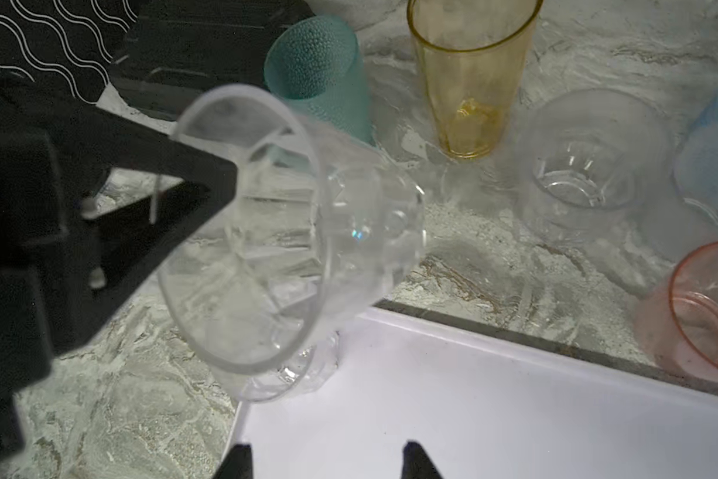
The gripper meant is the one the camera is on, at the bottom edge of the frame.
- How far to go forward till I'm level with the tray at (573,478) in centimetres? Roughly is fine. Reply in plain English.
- The forward distance from the fingertips along the gripper's pointing direction to the tray at (573,478) is 11cm.
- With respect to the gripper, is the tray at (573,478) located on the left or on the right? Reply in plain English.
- To bring the tool in line with the tray at (573,478), nudge it right.
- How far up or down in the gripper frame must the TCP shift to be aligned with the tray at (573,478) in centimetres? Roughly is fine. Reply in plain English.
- The vertical component of the tray at (573,478)'s offset from the gripper axis, in the wrist image, is 16cm down.
